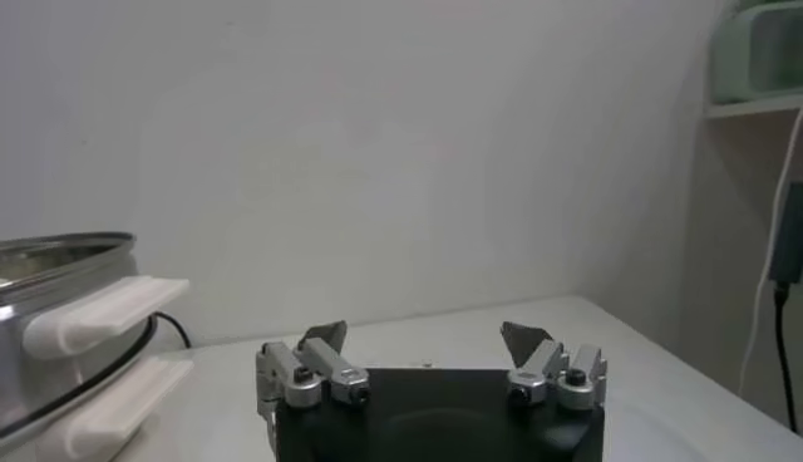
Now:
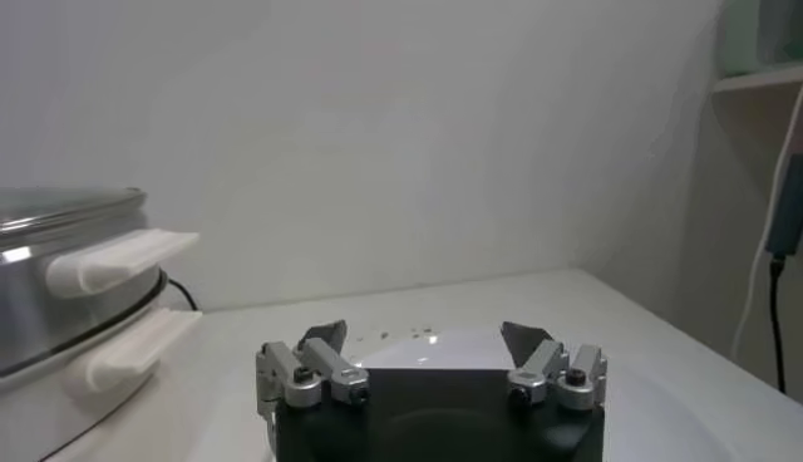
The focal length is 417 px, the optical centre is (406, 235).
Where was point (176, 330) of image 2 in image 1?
[163, 386]
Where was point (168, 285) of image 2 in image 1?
[160, 324]
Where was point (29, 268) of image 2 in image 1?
[8, 328]
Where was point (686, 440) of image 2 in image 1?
out of view
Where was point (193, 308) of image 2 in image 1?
[187, 346]
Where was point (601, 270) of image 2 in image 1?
[603, 297]
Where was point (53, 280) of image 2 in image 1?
[31, 343]
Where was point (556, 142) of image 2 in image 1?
[554, 170]
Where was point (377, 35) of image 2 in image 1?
[373, 67]
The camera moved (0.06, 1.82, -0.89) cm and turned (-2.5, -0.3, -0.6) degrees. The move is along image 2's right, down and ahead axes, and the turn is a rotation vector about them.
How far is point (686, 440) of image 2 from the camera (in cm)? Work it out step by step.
In image 1: out of view, so can't triangulate
Depth ≈ 31.0 cm
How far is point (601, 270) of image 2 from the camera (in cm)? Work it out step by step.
In image 1: (603, 297)
Lens distortion: small
Corrected for the turn = (603, 297) rotated by (2.5, 0.3, 0.6) degrees = (604, 281)
Shift in y = 281 - 270 = 11 px
Pixels from centre = 281 - 235 = 46 px
Depth = (focal length * move down - pixels from centre * move ahead) / shift = (417 * 1.82 - 46 * (-0.89)) / 11 = (758.94 - (-40.94)) / 11 = 799.88 / 11 = 72.7 cm
